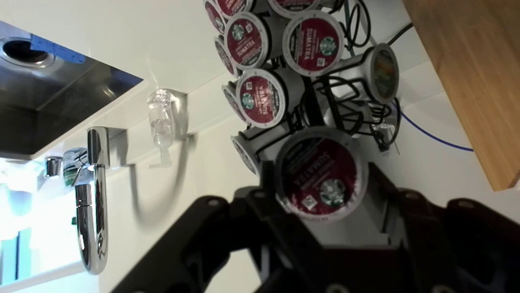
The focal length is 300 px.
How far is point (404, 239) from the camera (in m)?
0.094
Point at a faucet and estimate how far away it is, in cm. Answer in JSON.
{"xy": [91, 202], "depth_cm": 57.5}
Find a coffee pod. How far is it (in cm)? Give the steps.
Location: (320, 163)
Endpoints: (321, 126), (321, 221)
Size in pixels = 221 - 126 = 95 px
Actual size: about 4.9 cm
Depth = focal length * actual size / size in pixels = 300 * 4.9 / 95 = 15.5 cm
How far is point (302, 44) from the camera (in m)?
0.200
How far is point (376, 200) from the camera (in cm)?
14.3
